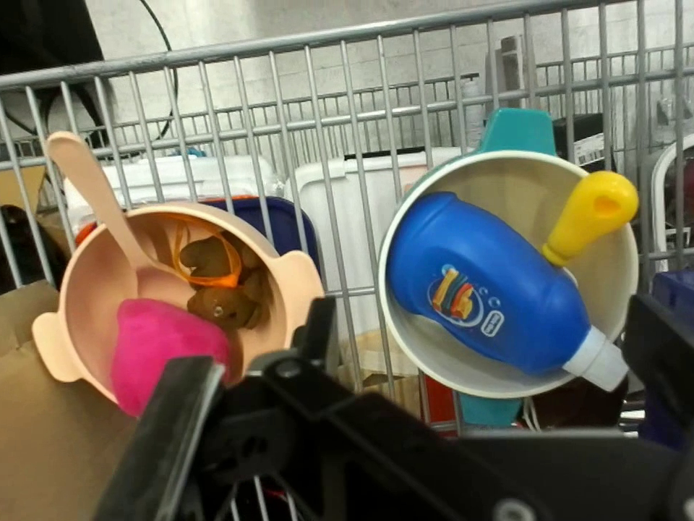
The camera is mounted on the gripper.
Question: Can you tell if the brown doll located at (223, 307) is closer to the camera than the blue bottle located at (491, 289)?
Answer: no

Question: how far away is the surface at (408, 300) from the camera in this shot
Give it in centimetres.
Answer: The depth is 26.9 centimetres.

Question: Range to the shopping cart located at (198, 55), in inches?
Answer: Approximately 11.7 inches.

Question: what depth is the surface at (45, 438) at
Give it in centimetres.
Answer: I'd say 28.9 centimetres.

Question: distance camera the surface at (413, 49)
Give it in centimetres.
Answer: Close to 95.1 centimetres.

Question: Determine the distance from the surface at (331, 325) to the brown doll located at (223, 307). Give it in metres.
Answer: Around 0.165 metres.

